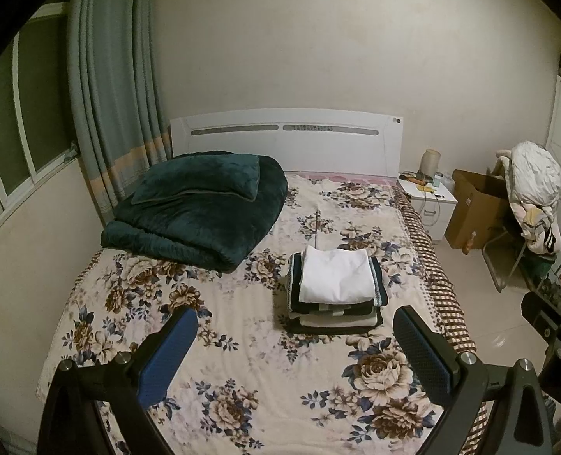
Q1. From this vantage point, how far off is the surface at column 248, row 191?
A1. 1157 mm

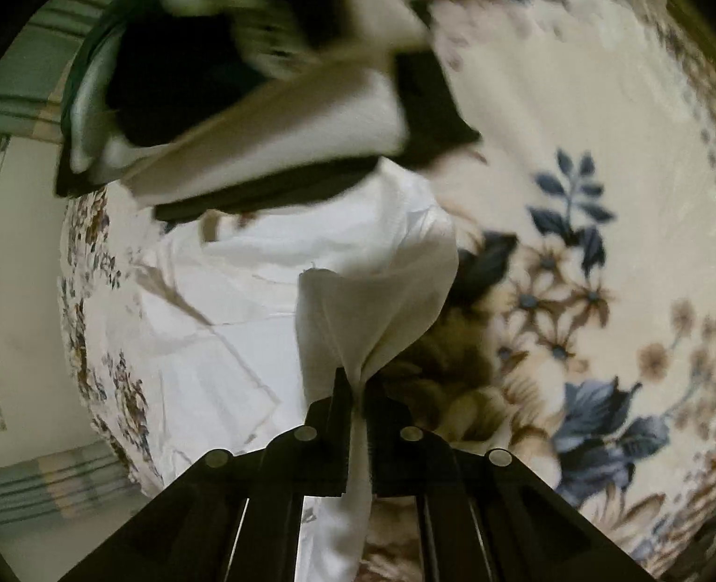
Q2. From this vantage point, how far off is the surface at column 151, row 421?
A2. 183 mm

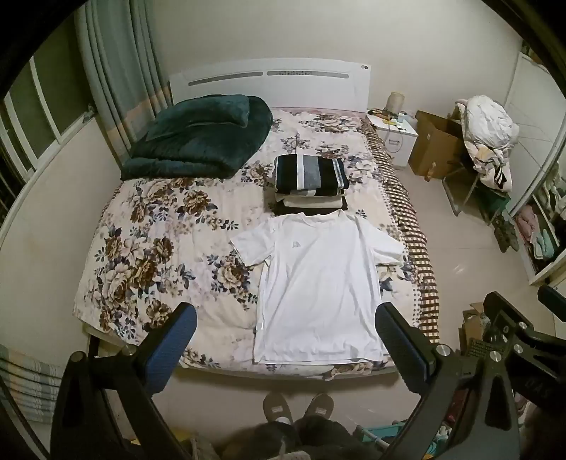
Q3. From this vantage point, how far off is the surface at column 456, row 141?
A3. 1336 mm

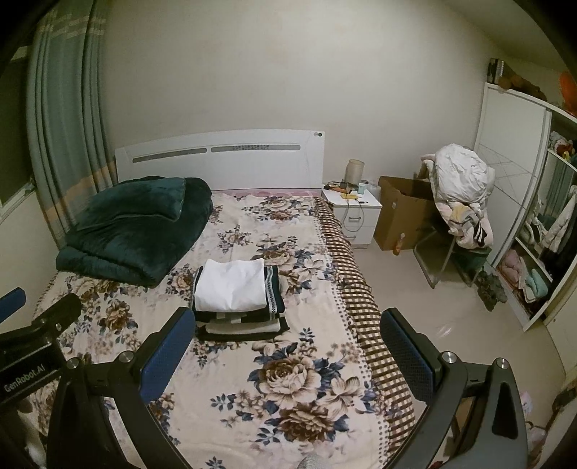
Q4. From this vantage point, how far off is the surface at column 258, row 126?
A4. 1494 mm

